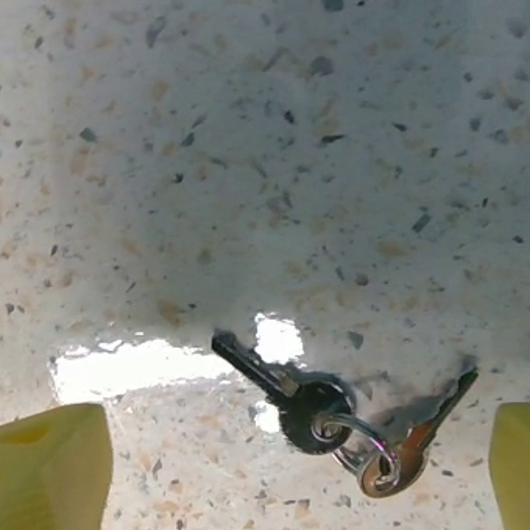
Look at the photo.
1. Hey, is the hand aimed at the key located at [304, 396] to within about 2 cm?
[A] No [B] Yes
[B] Yes
